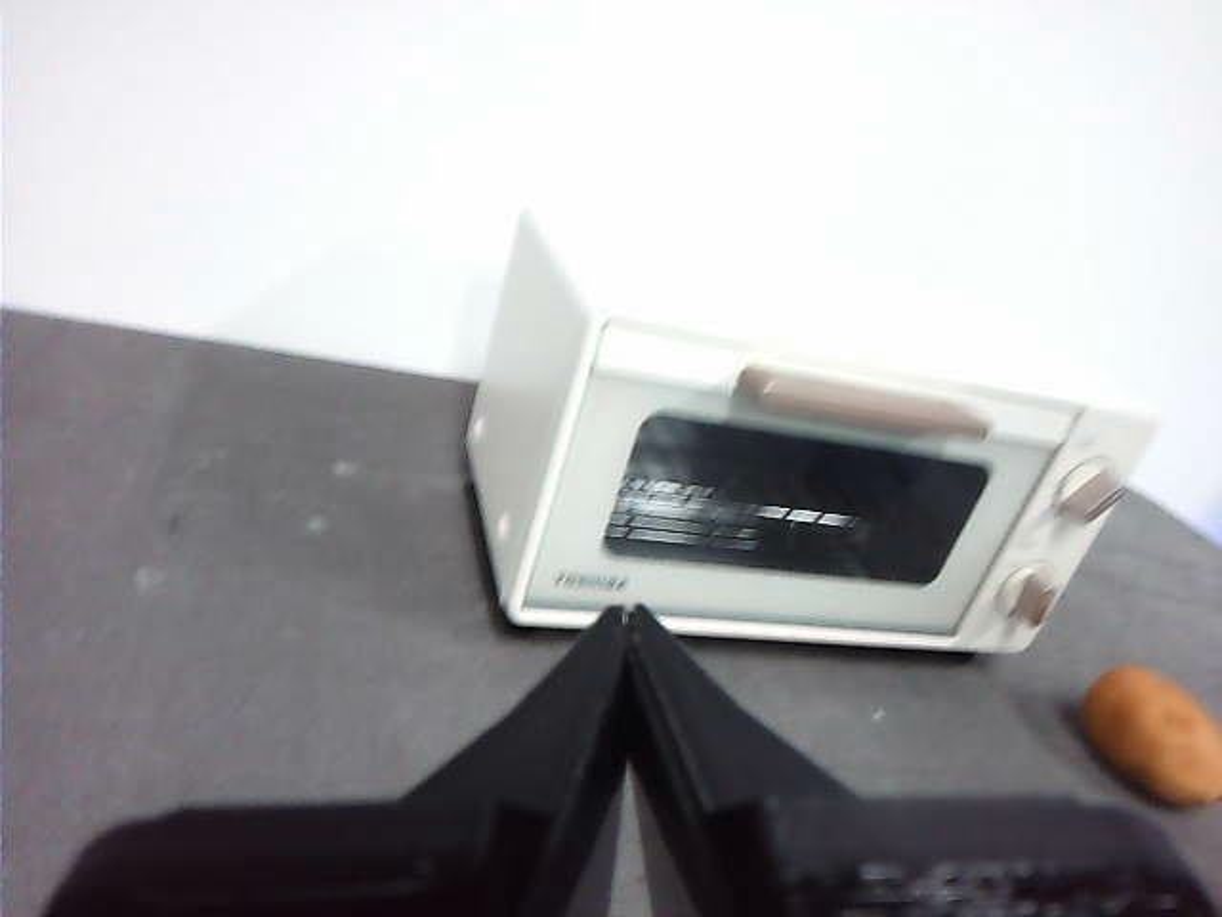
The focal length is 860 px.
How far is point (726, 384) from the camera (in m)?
0.42
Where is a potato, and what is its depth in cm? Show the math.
Position in the image: (1156, 734)
Opposite edges: (1132, 778), (1187, 691)
Size in the image = sqrt((1187 - 1132)**2 + (778 - 691)**2) = 103 px
Actual size ~ 6.6 cm
Depth = focal length * actual size / size in the image = 860 * 6.6 / 103 = 55.1 cm
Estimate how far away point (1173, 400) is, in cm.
105.5
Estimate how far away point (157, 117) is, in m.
0.63
